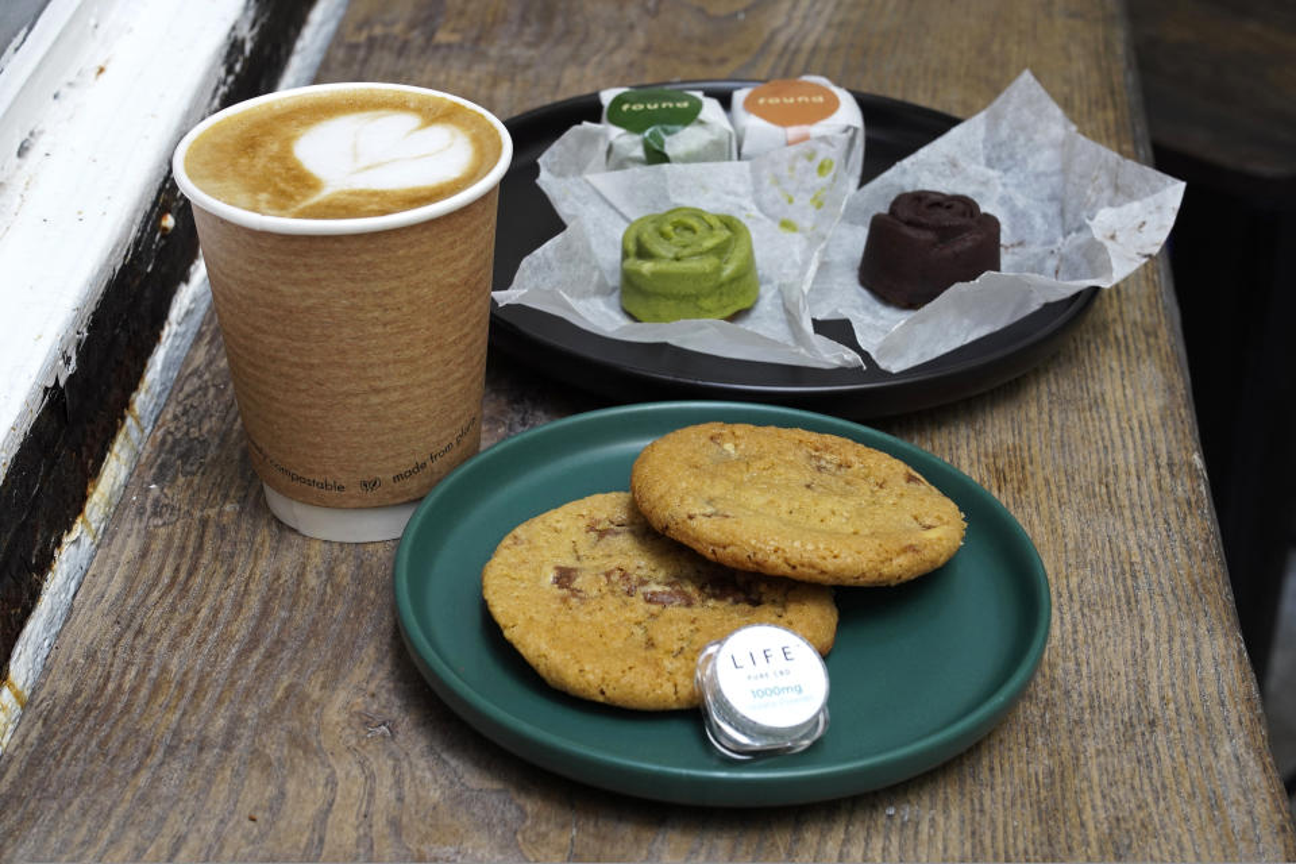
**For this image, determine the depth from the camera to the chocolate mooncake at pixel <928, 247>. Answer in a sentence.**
From where the picture was taken, the chocolate mooncake at pixel <928, 247> is about 68.3 cm away.

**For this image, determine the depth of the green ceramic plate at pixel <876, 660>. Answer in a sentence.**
From where the picture was taken, the green ceramic plate at pixel <876, 660> is about 52.0 cm away.

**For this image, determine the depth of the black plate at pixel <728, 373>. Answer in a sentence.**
From where the picture was taken, the black plate at pixel <728, 373> is about 61.6 cm away.

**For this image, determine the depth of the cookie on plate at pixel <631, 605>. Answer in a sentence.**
From where the picture was taken, the cookie on plate at pixel <631, 605> is about 51.0 cm away.

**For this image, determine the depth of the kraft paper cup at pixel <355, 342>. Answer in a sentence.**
From where the picture was taken, the kraft paper cup at pixel <355, 342> is about 51.6 cm away.

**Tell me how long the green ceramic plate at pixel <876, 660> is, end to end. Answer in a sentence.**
A ruler laid along the green ceramic plate at pixel <876, 660> would read about 16.7 cm.

